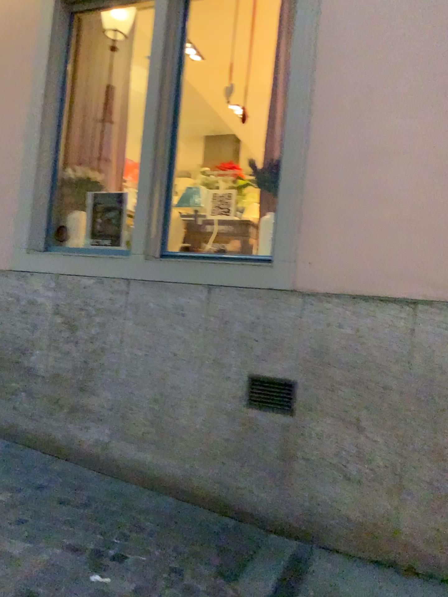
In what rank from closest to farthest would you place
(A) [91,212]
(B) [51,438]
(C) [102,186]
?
1. (B) [51,438]
2. (A) [91,212]
3. (C) [102,186]

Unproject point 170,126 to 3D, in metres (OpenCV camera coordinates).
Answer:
(-0.38, -1.20, 3.56)

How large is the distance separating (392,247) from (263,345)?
94 cm

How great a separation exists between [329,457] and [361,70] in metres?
2.26

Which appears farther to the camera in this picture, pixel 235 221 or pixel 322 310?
pixel 235 221

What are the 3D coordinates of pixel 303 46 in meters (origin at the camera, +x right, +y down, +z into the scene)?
(0.50, -1.53, 3.07)

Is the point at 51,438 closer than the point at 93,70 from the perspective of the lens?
Yes

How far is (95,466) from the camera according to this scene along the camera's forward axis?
3.33m

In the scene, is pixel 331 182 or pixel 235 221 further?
pixel 235 221

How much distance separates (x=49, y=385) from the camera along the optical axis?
3568 millimetres

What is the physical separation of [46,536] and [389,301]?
7.13 feet

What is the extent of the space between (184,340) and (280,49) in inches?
88.8

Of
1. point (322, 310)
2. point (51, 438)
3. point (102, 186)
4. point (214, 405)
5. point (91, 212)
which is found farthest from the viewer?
point (102, 186)

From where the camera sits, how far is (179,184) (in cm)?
412

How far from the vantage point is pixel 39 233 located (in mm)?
3840

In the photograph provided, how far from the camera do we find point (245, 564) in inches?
96.0

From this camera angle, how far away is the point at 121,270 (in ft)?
11.3

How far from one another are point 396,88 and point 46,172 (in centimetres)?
263

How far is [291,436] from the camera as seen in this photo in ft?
9.43

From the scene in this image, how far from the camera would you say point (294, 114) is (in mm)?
3051

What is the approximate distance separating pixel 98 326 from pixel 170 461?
1.05m

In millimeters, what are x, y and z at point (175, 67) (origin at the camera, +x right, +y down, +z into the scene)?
(-348, -1625, 3570)

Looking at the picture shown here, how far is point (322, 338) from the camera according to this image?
9.40ft
